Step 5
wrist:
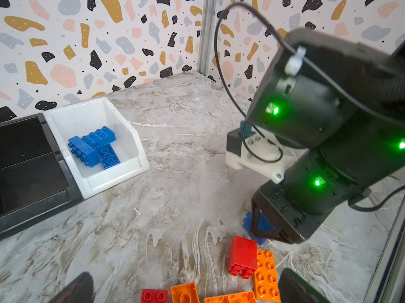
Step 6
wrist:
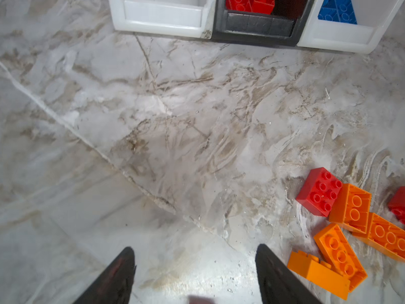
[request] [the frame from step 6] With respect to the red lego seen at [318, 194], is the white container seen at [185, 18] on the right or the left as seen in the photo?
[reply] left
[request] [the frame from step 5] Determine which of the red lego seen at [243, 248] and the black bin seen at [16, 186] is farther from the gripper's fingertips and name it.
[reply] black bin
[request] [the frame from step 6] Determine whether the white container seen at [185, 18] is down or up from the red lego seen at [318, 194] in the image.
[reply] up
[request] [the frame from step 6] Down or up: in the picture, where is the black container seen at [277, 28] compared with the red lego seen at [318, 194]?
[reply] up
